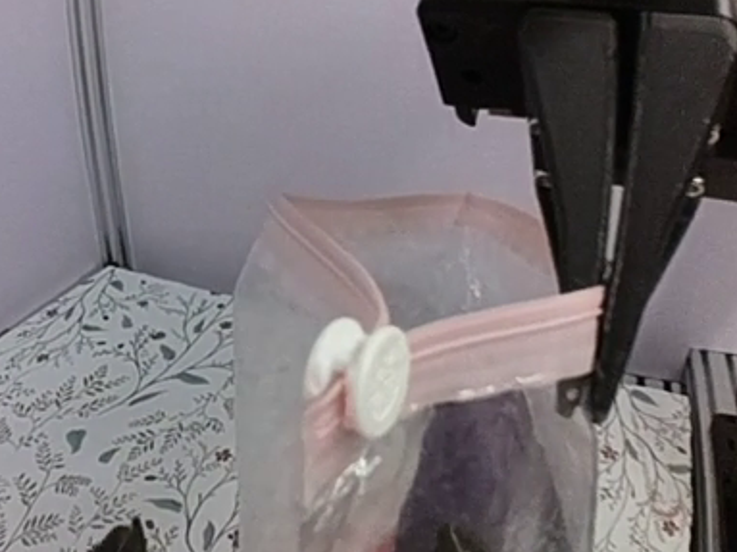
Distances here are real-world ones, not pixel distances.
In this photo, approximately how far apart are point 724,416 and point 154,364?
55.5 centimetres

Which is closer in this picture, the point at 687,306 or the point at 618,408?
the point at 618,408

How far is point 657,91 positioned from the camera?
0.11m

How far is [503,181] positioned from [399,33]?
0.589ft

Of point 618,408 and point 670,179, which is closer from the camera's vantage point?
point 670,179

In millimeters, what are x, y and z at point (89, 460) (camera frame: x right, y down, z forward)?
(-230, 159, 503)

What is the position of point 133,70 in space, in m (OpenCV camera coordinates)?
(-0.280, -0.247, 0.726)

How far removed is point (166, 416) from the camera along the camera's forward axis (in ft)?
1.84

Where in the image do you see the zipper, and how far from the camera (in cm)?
(487,343), 10.5 cm

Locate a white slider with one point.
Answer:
(364, 372)

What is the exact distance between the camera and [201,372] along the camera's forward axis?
0.62 m

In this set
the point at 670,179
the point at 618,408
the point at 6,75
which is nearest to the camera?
the point at 670,179

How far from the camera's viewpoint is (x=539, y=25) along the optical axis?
125mm

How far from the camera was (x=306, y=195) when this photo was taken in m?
0.72

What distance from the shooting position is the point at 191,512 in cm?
46.5

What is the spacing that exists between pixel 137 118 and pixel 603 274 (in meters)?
0.74

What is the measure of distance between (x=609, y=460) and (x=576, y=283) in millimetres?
463

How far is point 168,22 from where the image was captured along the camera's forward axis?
0.68 metres

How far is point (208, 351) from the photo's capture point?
0.65 metres
